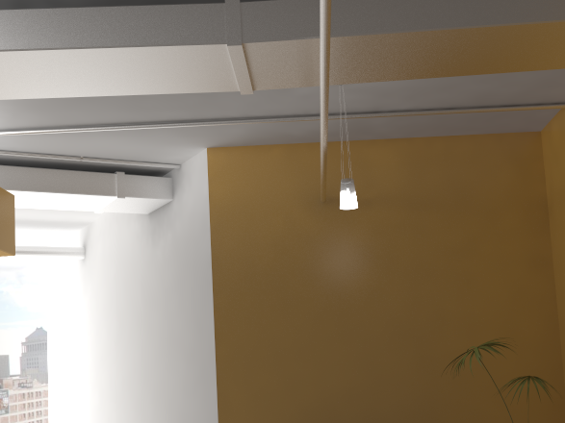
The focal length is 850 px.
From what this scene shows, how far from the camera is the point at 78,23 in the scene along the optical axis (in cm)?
601

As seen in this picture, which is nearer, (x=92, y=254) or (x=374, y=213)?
(x=374, y=213)

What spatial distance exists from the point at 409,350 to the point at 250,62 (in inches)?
186

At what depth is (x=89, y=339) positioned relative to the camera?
14.5m

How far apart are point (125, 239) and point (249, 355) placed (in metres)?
3.89

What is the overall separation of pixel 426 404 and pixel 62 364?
341 inches

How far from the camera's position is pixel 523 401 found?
9.62 m

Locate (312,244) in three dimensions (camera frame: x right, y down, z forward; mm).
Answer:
(355, 393, 10080)

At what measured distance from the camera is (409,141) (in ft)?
33.7

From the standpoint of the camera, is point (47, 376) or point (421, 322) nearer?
point (421, 322)

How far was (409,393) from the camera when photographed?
31.8 ft

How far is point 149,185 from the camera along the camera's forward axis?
36.7ft

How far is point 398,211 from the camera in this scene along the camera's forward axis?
10.1m

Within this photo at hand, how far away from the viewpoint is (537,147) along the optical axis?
10.2 metres

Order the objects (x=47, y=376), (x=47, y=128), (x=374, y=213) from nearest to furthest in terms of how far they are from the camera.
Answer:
(x=47, y=128) → (x=374, y=213) → (x=47, y=376)

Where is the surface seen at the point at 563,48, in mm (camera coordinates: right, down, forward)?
(2127, -1237, 6391)

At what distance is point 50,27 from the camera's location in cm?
601

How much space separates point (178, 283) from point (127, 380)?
249cm

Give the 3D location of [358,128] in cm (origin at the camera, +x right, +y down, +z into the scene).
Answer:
(87, -95, 980)

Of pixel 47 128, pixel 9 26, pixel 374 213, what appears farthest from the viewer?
pixel 374 213

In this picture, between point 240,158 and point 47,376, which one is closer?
point 240,158

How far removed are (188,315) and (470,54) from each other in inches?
219

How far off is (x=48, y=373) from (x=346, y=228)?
358 inches
